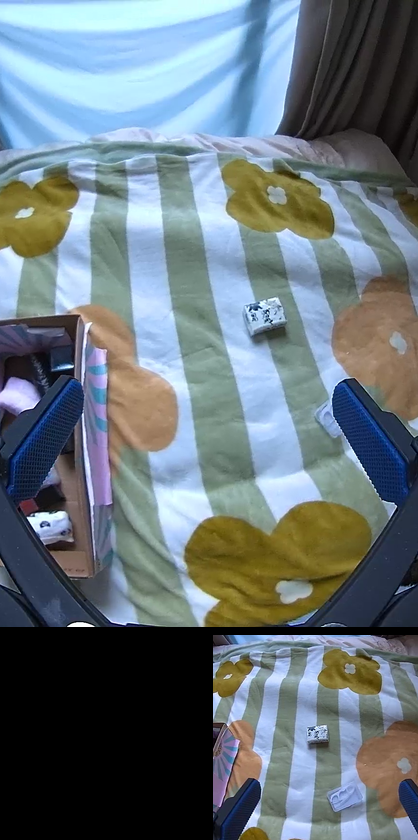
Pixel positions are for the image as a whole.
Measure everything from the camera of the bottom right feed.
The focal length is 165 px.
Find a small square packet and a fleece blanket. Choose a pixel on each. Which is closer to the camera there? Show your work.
Small square packet: pixel (318, 735), depth ≈ 47.2 cm
Fleece blanket: pixel (301, 701), depth ≈ 53.7 cm
Comparison: 47.2 < 53.7
Closer to the camera: small square packet
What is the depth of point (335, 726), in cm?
50.0
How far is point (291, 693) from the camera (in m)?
0.55
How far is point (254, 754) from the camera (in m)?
0.47
